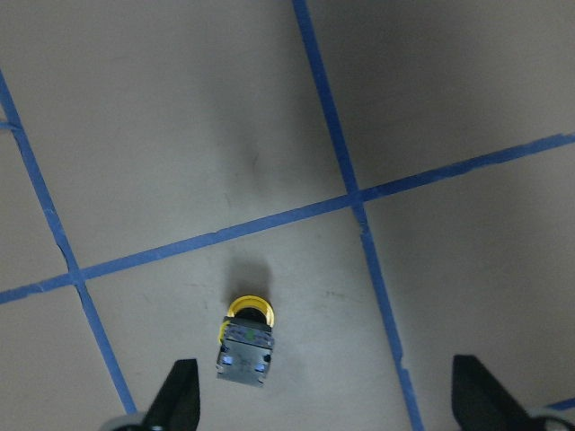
How far is the surface at (517, 233) from me, looking through this camera? Approximately 35.3 cm
How far off is the surface at (462, 179) from whoever took this picture? Approximately 34.3 cm
The surface at (462, 179) is how far from the surface at (84, 19)? Approximately 32.1 cm
distance from camera to the surface at (62, 275)? Approximately 34.8 cm
Say the depth of the surface at (22, 123). Approximately 32.6 cm
